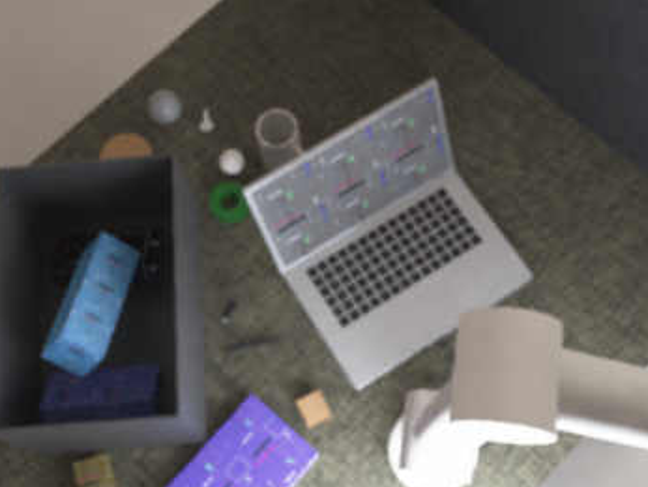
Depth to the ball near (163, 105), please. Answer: Estimated at 1.61 meters.
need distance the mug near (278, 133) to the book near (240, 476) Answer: Somewhere around 0.56 meters.
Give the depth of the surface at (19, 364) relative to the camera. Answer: Close to 1.43 meters.
